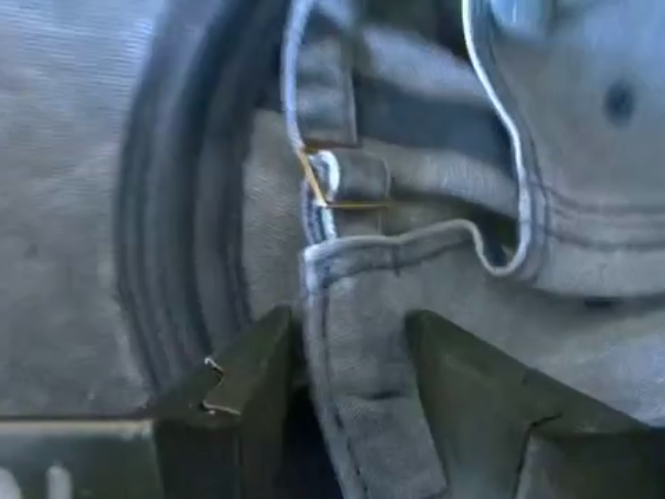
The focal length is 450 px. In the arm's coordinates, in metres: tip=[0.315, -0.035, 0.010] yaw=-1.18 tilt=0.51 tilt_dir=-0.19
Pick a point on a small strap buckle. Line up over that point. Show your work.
Small strap buckle: at (344, 180)
Spot straight below the gripper: (363, 331)
Error right in the picture ≈ -0.007 m
Error up in the picture ≈ 0.034 m
Picture right, in the arm's axes = (cos(yaw), sin(yaw)) = (cos(-1.18), sin(-1.18)) = (0.381, -0.925)
Picture up, in the arm's axes = (-sin(yaw), cos(yaw)) = (0.925, 0.381)
Move = error right * picture right + error up * picture up = -0.007 * (0.381, -0.925) + 0.034 * (0.925, 0.381) = (0.029, 0.019) m
Target = tip + move = (0.315, -0.035) + (0.029, 0.019) = (0.344, -0.016) m
Length of the move = sqrt(0.029^2 + 0.019^2) = 0.035 m
Lined up already (within 0.02 m)? 0.035 >= 0.02, so no
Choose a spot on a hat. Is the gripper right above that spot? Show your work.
Hat: at (352, 374)
Spot straight below the gripper: (363, 331)
Error right in the picture ≈ -0.006 m
Error up in the picture ≈ -0.009 m
Picture right, in the arm's axes = (cos(yaw), sin(yaw)) = (cos(-1.18), sin(-1.18)) = (0.381, -0.925)
Picture up, in the arm's axes = (-sin(yaw), cos(yaw)) = (0.925, 0.381)
Move = error right * picture right + error up * picture up = -0.006 * (0.381, -0.925) + (-0.009) * (0.925, 0.381) = (-0.011, 0.002) m
Target = tip + move = (0.315, -0.035) + (-0.011, 0.002) = (0.304, -0.033) m
Length of the move = sqrt((-0.011)^2 + 0.002^2) = 0.011 m
Lined up (within 0.02 m)? 0.011 < 0.02, so yes
